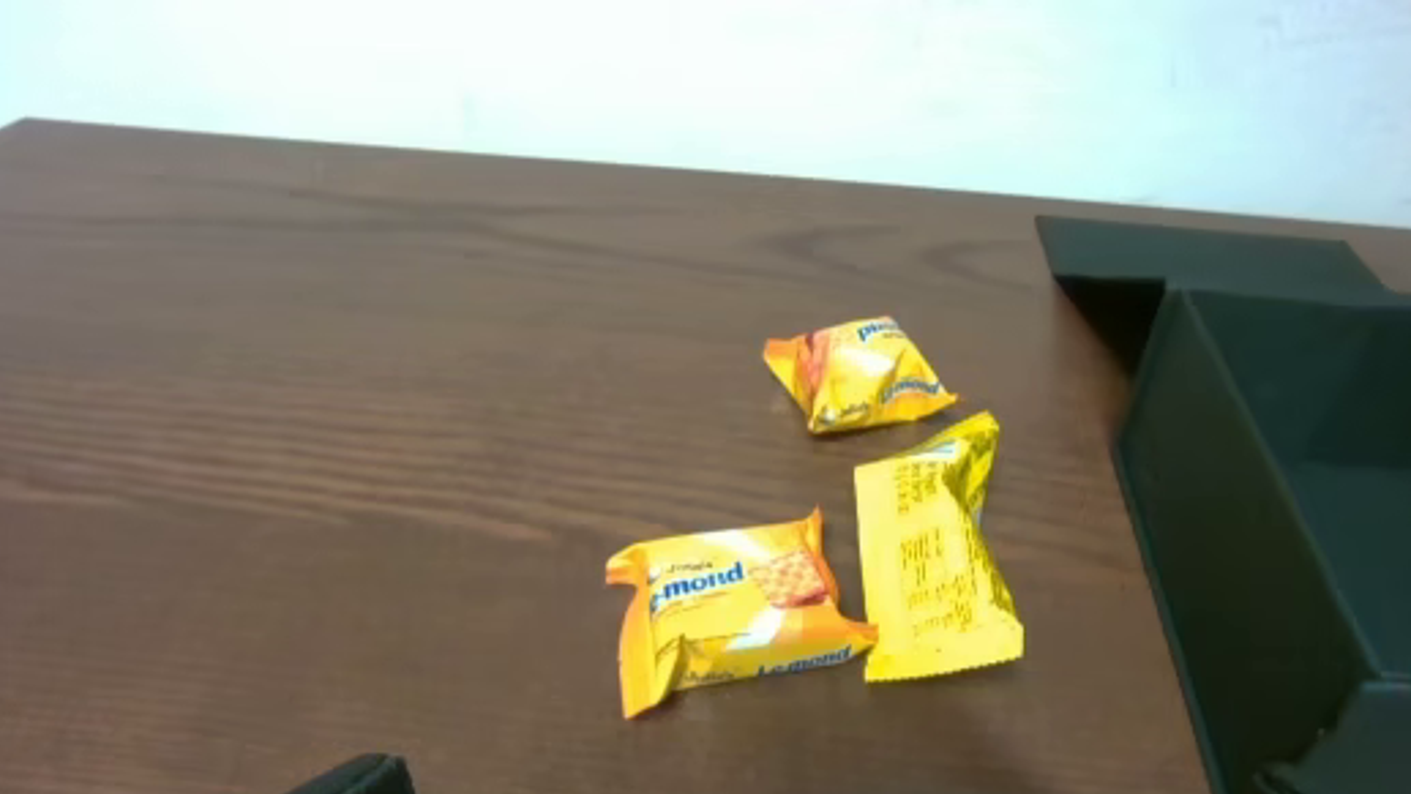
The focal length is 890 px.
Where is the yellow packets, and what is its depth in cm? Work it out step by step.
Position in the image: (735, 607)
Opposite edges: (622, 634), (832, 577)
Span in the image = √((832 − 622)² + (634 − 577)²) = 218 px
Actual span ≈ 6.9 cm
Depth = focal length × actual span / span in the image = 890 × 6.9 / 218 = 28.2 cm
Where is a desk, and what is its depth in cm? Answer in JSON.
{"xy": [271, 410], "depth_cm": 37.6}
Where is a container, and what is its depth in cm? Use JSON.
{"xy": [1360, 549], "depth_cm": 34.3}
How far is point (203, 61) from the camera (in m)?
0.572
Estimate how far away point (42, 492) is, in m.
0.332
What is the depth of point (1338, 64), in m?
0.545
